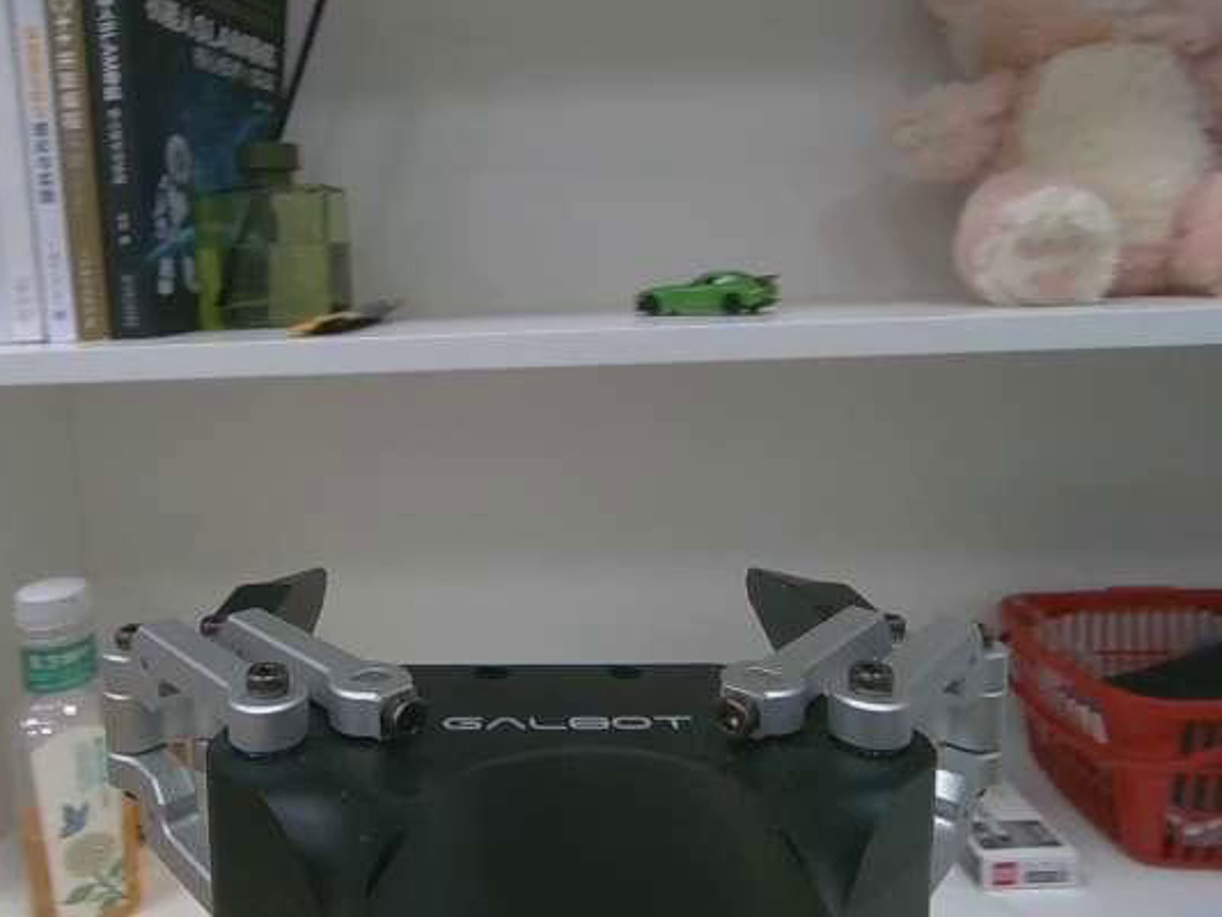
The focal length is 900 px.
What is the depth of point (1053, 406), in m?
0.66
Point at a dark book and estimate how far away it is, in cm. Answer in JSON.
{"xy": [184, 5], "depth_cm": 54.9}
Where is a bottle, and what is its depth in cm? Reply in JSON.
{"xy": [79, 824], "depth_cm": 51.2}
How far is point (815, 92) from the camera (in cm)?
64.7
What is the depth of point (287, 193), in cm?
55.8
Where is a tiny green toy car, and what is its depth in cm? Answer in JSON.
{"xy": [721, 292], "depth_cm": 50.2}
